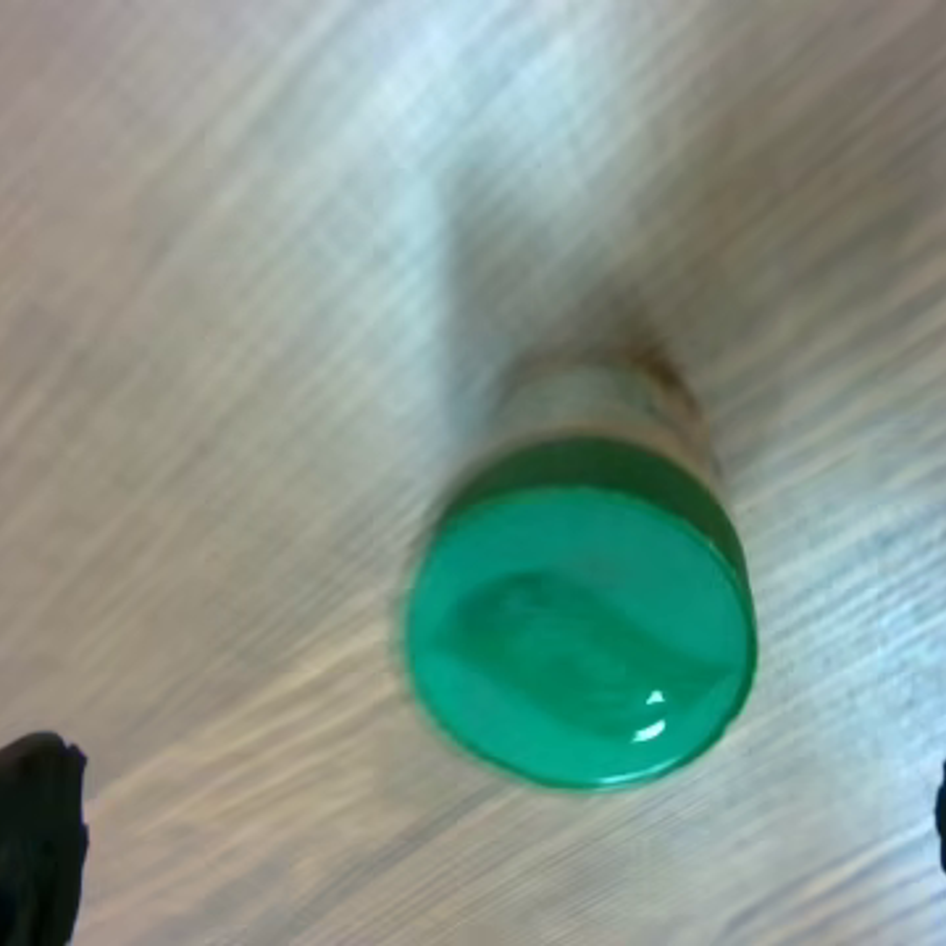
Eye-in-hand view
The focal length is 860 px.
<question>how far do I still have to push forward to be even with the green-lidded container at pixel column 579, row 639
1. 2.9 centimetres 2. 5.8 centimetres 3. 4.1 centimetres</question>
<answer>2</answer>
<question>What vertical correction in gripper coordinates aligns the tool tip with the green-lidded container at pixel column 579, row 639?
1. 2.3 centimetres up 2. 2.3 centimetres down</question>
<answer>2</answer>
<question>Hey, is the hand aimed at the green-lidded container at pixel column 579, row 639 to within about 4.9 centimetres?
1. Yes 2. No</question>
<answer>1</answer>
